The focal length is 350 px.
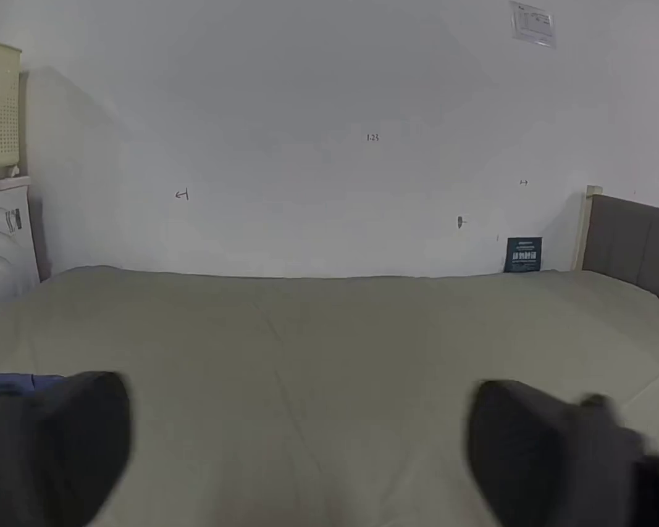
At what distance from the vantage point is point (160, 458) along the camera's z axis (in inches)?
15.79

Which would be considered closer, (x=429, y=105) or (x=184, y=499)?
(x=184, y=499)

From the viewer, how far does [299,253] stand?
46.86 inches

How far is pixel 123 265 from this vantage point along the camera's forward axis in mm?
1156

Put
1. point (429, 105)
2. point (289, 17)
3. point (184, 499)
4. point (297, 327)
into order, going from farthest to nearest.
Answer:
1. point (429, 105)
2. point (289, 17)
3. point (297, 327)
4. point (184, 499)

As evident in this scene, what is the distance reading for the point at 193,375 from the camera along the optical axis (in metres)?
0.596

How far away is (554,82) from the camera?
1.074 metres

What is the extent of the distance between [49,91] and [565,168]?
205.2 cm

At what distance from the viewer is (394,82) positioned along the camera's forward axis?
1.044m

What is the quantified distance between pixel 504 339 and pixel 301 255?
70.4 centimetres

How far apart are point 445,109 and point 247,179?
0.718 m

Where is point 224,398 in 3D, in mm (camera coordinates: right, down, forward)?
(-171, 231, 545)

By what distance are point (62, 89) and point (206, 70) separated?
0.594 metres

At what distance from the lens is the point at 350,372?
0.644 m

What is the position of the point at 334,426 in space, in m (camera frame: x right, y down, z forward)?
(0.011, 0.251, 0.505)

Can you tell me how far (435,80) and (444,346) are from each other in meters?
0.866

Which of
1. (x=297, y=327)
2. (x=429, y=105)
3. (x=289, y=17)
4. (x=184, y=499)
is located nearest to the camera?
(x=184, y=499)

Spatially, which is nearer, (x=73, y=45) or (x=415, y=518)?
(x=415, y=518)

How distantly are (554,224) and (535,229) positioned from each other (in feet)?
0.336

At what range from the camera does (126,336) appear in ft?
2.264

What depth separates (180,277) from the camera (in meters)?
1.084

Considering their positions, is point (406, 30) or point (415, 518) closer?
point (415, 518)

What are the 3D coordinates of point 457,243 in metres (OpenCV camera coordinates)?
(0.469, -0.066, 1.232)
